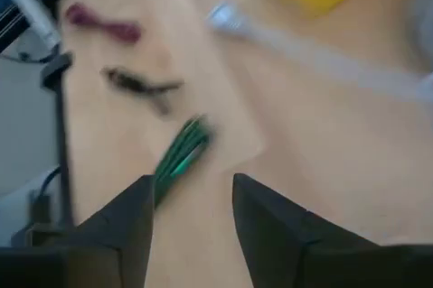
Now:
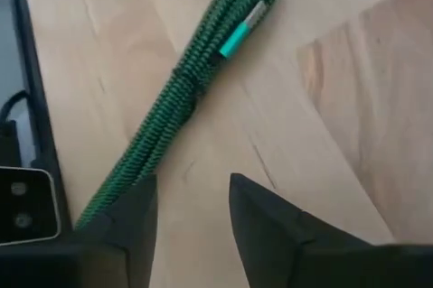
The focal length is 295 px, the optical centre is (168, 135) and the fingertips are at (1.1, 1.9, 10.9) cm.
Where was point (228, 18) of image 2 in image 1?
[179, 154]
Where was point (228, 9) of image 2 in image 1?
[179, 149]
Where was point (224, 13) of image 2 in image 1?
[177, 151]
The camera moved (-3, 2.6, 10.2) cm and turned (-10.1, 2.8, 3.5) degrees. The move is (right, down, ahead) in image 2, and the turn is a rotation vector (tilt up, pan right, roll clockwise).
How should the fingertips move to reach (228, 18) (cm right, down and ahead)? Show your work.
In image 1: (179, 154)
Lens distortion: small
Without the rotation = (179, 154) rotated by (10.1, -2.8, -3.5) degrees = (164, 102)
Parallax in y = 102 − 18 = 84 px
Pixels from centre = 102 − 135 = -33 px
Depth = (focal length × move down − pixels from centre × move ahead) / parallax = (295 × 2.6 − (-33) × 10.2) / 84 = (767 − (-336.6)) / 84 = 1103.6 / 84 = 13.1 cm
Right of the camera = (x − centre x) × depth / focal length = (228 − 168) × 13.1 / 295 = 2.7 cm
Down from the camera = (y − centre y) × depth / focal length = (18 − 135) × 13.1 / 295 = -5.2 cm
From the fingertips = (right, down, depth) − fingertips = (2.7, -5.2, 13.1) − (1.1, 1.9, 10.9) = (1.6, -7.1, 2.2) cm
Is that point where the fingertips would close? no
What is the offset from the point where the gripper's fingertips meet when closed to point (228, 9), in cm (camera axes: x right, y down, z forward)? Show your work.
In image 1: (179, 149)
Lens distortion: small
Without the rotation = (179, 149) rotated by (10.1, -2.8, -3.5) degrees = (164, 97)
Parallax in y = 97 − 9 = 88 px
Pixels from centre = 97 − 135 = -38 px
Depth = (focal length × move down − pixels from centre × move ahead) / parallax = (295 × 2.6 − (-38) × 10.2) / 88 = (767 − (-387.6)) / 88 = 1154.6 / 88 = 13.1 cm
Right of the camera = (x − centre x) × depth / focal length = (228 − 168) × 13.1 / 295 = 2.7 cm
Down from the camera = (y − centre y) × depth / focal length = (9 − 135) × 13.1 / 295 = -5.6 cm
From the fingertips = (right, down, depth) − fingertips = (2.7, -5.6, 13.1) − (1.1, 1.9, 10.9) = (1.6, -7.5, 2.2) cm
Is that point where the fingertips would close? no
